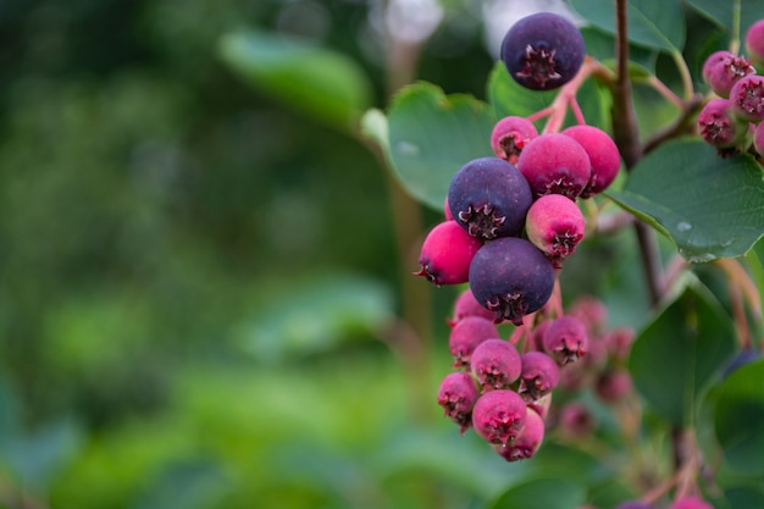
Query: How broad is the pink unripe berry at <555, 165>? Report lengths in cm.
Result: around 1.0 centimeters
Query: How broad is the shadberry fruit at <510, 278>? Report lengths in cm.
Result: around 1.1 centimeters
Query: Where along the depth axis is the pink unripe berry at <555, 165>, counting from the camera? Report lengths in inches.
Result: around 6.8 inches
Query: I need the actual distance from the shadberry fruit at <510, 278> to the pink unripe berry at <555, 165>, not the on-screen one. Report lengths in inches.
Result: around 0.7 inches
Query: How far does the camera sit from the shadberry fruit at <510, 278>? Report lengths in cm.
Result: around 16.6 centimeters
